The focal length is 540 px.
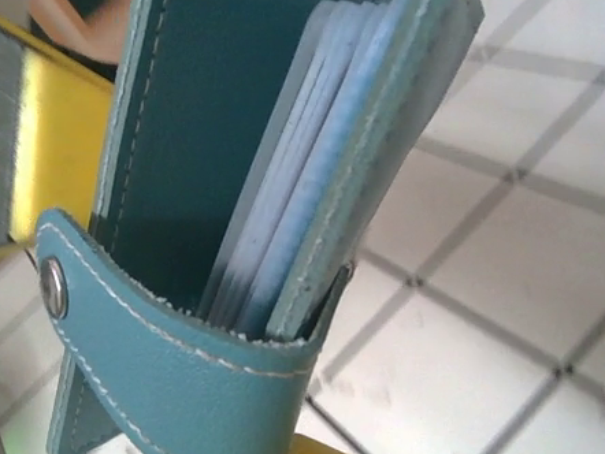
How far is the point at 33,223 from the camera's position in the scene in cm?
9.5

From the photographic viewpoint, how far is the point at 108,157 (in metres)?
0.083

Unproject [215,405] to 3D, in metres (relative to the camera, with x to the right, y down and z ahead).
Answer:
(-0.010, 0.020, 0.058)

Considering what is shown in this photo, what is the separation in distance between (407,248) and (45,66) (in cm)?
30.3

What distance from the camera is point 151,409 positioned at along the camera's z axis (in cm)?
6.3

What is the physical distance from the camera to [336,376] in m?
0.328

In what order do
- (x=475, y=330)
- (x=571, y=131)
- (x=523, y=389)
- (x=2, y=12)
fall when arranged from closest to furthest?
(x=2, y=12) < (x=523, y=389) < (x=475, y=330) < (x=571, y=131)

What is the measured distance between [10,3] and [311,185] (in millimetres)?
138

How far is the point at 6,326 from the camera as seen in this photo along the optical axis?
504mm

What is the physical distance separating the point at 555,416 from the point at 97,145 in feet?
0.843

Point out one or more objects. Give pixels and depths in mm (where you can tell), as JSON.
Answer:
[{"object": "credit cards", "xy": [294, 175]}, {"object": "card holder", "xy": [211, 141], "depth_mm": 90}]

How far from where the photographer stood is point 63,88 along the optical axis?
95 millimetres

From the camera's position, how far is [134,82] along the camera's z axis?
79mm

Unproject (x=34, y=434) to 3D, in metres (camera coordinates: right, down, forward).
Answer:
(-0.211, 0.163, 0.396)

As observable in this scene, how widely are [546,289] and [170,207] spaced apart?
10.85 inches

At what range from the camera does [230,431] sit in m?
0.059

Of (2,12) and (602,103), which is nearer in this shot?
(2,12)

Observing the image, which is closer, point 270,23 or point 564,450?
point 270,23
